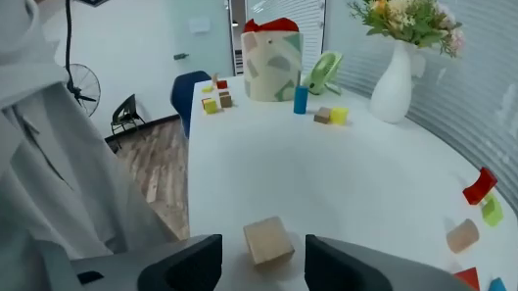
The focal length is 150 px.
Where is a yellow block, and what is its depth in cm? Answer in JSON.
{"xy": [338, 116], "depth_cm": 28.2}
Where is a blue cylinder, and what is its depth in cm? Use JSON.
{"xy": [301, 101], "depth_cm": 31.3}
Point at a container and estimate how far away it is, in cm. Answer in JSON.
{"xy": [269, 63], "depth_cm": 33.3}
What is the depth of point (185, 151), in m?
1.663
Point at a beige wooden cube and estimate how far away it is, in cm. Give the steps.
Position in the image: (269, 241)
Endpoints: (247, 249), (289, 236)
Apparent span = √((289 - 247)² + (249 - 236)²) = 44 px
Physical span ≈ 3.1 cm
Distance from the camera = focal length × physical span / apparent span = 150 × 3.1 / 44 = 10.6 cm
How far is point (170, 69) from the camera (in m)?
1.845
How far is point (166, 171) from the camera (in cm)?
139.9
